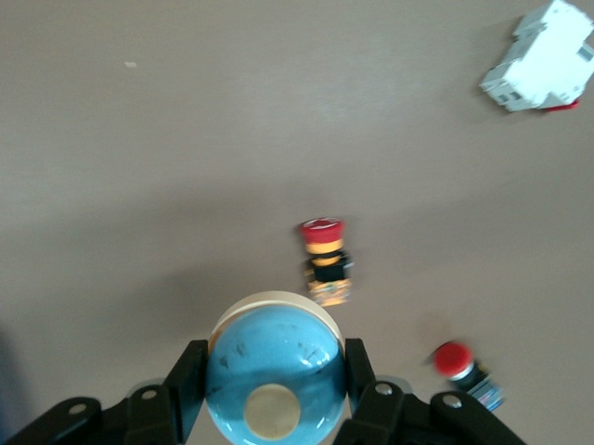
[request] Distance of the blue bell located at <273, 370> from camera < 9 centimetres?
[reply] no
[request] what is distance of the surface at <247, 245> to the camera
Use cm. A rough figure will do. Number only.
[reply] 34
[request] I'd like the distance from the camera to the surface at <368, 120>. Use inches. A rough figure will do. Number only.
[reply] 13
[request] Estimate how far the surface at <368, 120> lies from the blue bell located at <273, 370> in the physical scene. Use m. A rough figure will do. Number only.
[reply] 0.26
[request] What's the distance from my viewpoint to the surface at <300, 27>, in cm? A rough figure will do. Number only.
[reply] 31
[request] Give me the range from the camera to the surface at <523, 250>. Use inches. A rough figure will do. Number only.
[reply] 15
